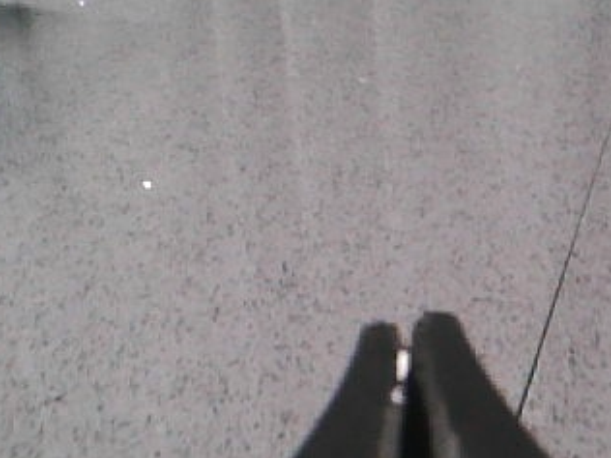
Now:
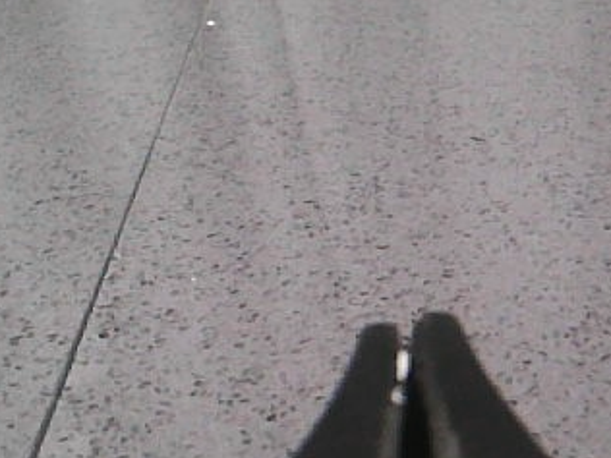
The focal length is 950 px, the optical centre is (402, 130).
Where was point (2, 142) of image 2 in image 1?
[446, 216]
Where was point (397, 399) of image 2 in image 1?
on the gripper
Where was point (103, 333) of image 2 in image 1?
hidden
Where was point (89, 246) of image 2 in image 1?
[512, 355]
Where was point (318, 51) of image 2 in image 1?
out of view
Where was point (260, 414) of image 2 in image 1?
out of view
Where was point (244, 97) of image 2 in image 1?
out of view
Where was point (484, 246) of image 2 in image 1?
out of view
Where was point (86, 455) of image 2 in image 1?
out of view
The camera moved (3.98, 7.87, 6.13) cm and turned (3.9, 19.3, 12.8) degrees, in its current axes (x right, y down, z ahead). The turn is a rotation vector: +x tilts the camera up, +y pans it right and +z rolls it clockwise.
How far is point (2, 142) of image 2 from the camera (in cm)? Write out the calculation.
In image 1: (446, 216)
Lens distortion: small
Without the rotation = (446, 216) rotated by (-3.9, -19.3, -12.8) degrees = (147, 311)
Shift in y = 311 - 142 = 169 px
Pixels from centre = 311 - 130 = 181 px
Depth = (focal length * move down - pixels from centre * move ahead) / shift = (950 * 7.87 - 181 * 6.13) / 169 = (7476.5 - 1109.53) / 169 = 6366.97 / 169 = 37.7 cm
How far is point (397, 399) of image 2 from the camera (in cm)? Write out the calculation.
In image 1: it moves with the camera, so can't triangulate
Depth by eye ~ 9.2 cm
